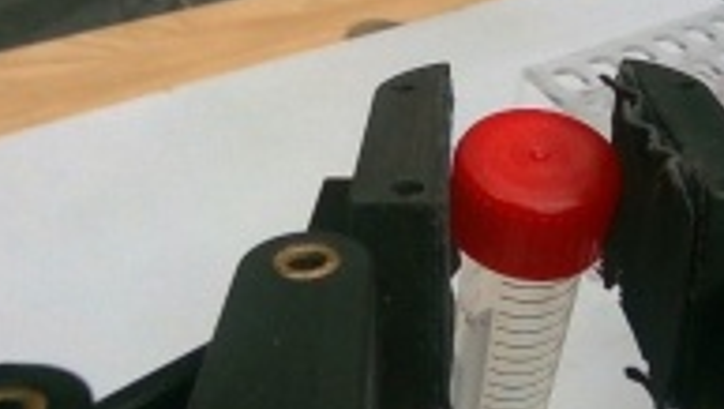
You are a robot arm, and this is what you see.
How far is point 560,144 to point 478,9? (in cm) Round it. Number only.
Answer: 46
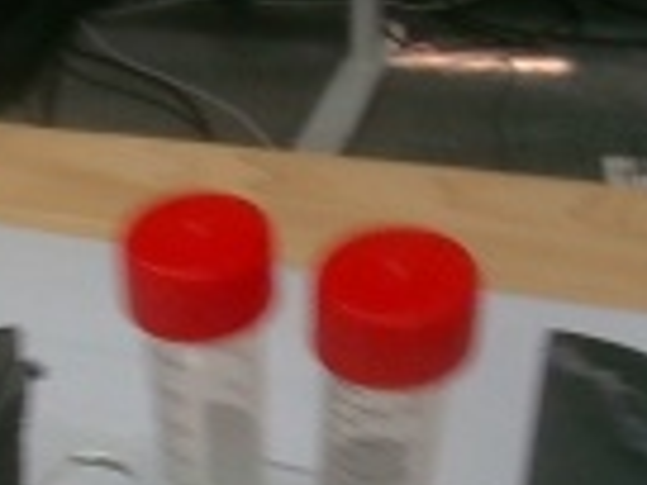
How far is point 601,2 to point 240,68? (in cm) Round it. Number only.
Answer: 65
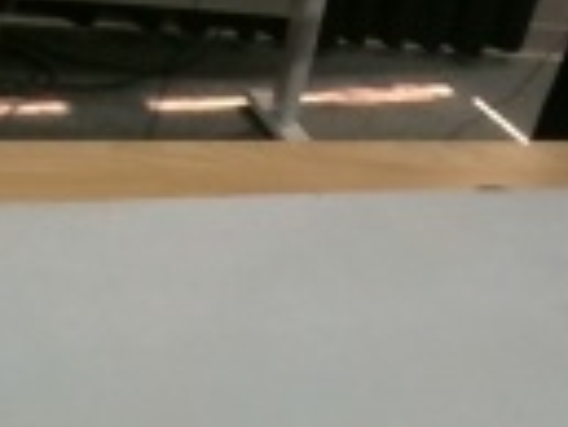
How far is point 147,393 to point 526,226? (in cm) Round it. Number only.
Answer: 27
